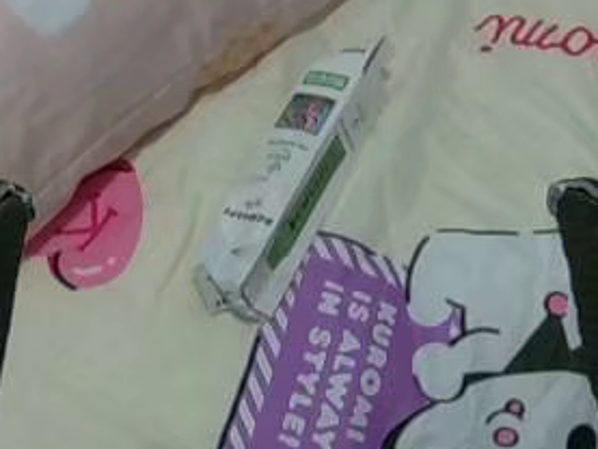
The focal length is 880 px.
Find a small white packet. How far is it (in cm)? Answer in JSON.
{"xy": [273, 214], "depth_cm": 39.6}
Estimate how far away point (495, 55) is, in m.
0.491
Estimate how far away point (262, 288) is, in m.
0.397
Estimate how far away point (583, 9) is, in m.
0.498
